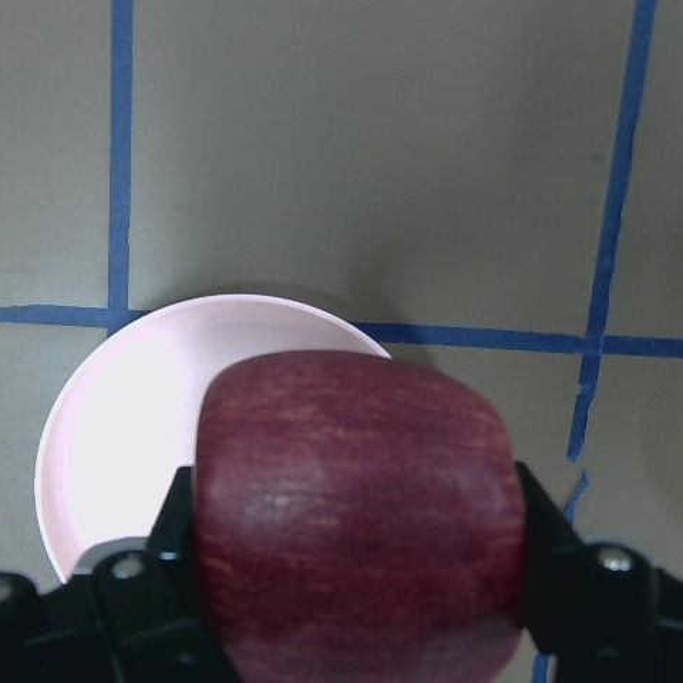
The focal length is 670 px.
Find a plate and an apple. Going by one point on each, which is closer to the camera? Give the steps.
Plate: at (117, 437), depth: about 33.3 cm
Apple: at (357, 518), depth: about 11.4 cm
Compare the depths: 11.4 < 33.3
Closer to the camera: apple
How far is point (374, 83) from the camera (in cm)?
31.1
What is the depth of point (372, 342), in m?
0.305
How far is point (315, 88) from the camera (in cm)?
31.1
